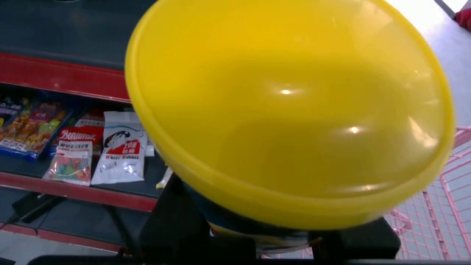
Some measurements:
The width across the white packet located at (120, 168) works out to 11 centimetres.
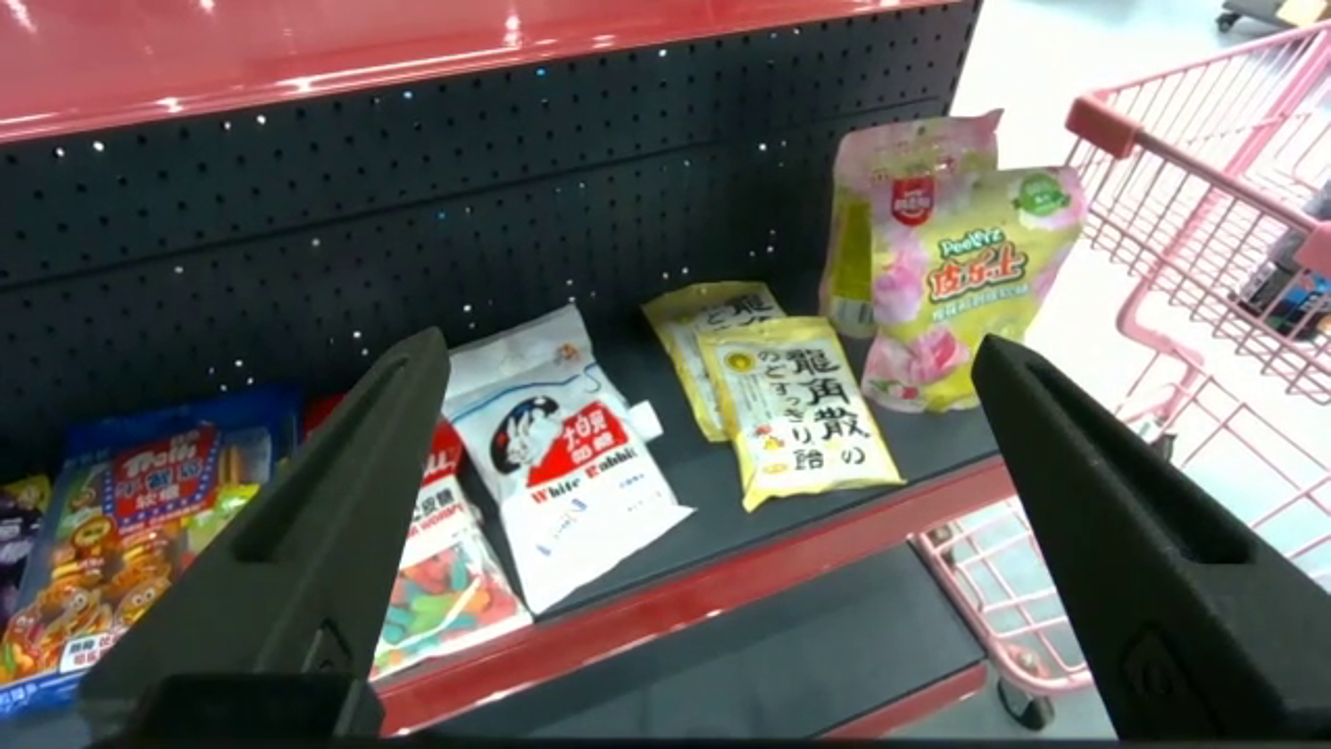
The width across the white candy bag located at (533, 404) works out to 12 centimetres.
